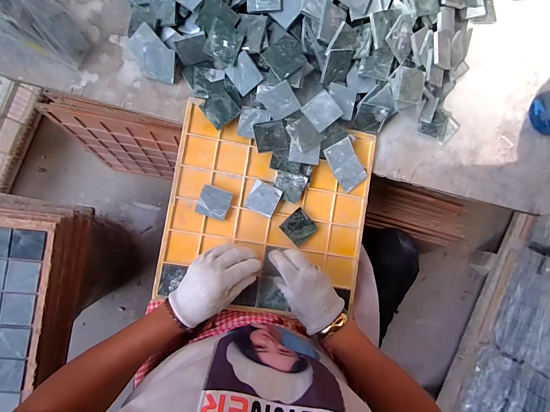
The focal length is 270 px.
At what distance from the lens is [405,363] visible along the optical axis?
91.4 cm

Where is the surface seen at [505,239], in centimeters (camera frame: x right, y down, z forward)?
(80.2, 11.8, 93.3)

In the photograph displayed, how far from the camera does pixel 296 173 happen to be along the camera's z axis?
434 millimetres

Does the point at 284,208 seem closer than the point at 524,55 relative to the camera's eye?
Yes

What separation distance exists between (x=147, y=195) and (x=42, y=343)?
0.517 m

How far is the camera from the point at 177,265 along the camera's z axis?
42.5cm

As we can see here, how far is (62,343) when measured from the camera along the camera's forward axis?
0.469 metres

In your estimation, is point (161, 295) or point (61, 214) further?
point (61, 214)

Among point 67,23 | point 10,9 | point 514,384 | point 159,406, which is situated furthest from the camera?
point 514,384

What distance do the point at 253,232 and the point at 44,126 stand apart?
80.6cm

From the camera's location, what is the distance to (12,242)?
42.7 cm

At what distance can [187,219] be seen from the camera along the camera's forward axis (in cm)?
43.4

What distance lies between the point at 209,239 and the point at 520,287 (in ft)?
3.263

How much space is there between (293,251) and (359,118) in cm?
24.8

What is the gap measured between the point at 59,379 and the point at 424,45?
0.674 meters

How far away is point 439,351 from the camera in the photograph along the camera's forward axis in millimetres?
907

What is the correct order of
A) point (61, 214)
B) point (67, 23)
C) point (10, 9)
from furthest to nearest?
point (61, 214), point (67, 23), point (10, 9)

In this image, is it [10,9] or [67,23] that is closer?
[10,9]

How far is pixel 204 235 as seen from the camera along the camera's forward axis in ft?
1.431

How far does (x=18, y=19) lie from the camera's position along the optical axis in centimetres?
34.8

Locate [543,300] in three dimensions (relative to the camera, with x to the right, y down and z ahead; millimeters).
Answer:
(777, 273, 775)

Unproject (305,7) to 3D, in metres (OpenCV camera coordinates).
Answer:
(0.044, -0.283, 0.382)

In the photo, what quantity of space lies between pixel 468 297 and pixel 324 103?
93.9cm
